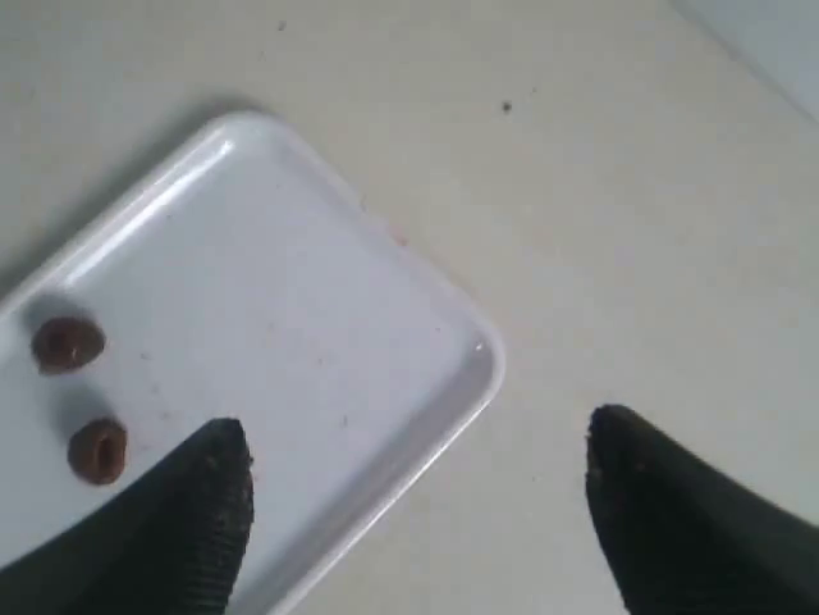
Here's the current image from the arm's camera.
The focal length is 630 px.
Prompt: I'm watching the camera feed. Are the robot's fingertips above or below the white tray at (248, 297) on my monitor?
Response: Below.

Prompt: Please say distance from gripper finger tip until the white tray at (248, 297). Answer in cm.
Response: About 20.4 centimeters.

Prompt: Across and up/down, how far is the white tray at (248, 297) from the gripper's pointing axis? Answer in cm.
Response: Left 7.6 centimeters / down 4.1 centimeters.

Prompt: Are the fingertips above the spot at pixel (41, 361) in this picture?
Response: No.

